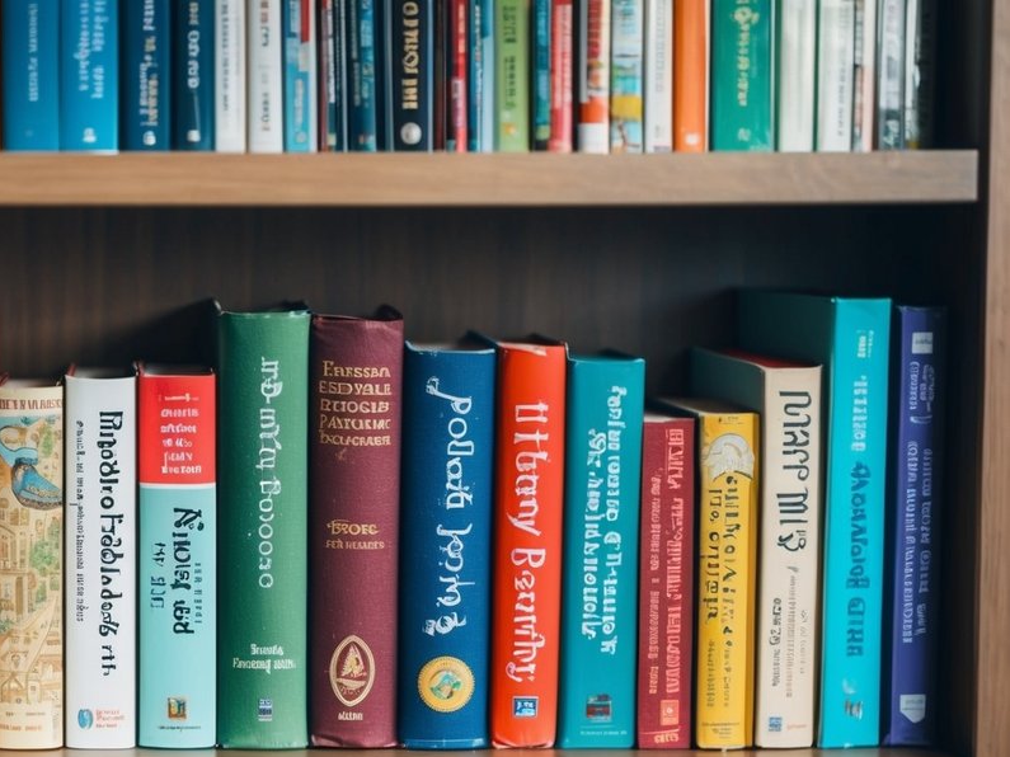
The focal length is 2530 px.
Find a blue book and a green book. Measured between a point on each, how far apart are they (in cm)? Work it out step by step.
Blue book: at (845, 493), depth ≈ 138.3 cm
Green book: at (262, 529), depth ≈ 138.8 cm
Gap in the image plane ≈ 32.0 cm
Depth gap = 138.8 − 138.3 = 0.5 cm
Distance = √(gap in the image plane² + depth gap²) = √(32.0² + 0.5²) = 32.0 cm
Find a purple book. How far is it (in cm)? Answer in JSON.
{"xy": [914, 527], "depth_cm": 138.9}
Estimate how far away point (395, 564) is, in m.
1.401
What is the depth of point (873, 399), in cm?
137.8
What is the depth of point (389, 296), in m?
1.531
